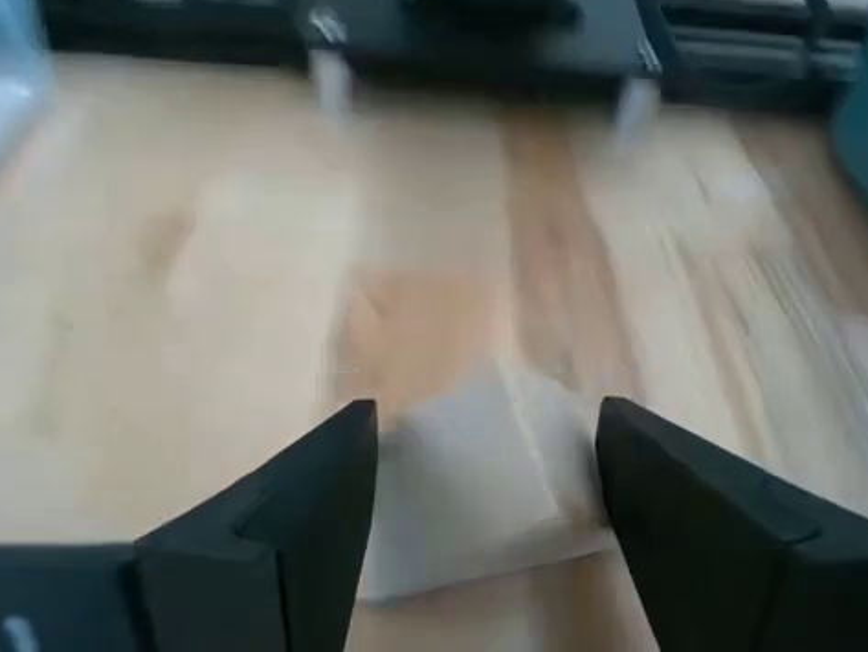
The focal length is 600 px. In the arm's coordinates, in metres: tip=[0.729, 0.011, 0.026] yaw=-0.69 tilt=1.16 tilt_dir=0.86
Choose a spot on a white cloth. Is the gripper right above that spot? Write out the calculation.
White cloth: pixel (470, 472)
Where the gripper would land: (489, 432)
Error right in the image: about -0.003 m
Error up in the image: about -0.005 m
Image right, in the arm's axes = (cos(yaw), sin(yaw)) = (cos(-0.69), sin(-0.69)) = (0.771, -0.637)
Image up, in the arm's axes = (-sin(yaw), cos(yaw)) = (0.637, 0.771)
Move = error right * image right + error up * image up = -0.003 * (0.771, -0.637) + (-0.005) * (0.637, 0.771) = (-0.005, -0.002) m
New position = tip + move = (0.729, 0.011) + (-0.005, -0.002) = (0.724, 0.009) m
Distance to move = sqrt((-0.005)^2 + (-0.002)^2) = 0.005 m
Lined up (within 0.02 m)? 0.005 < 0.02, so yes
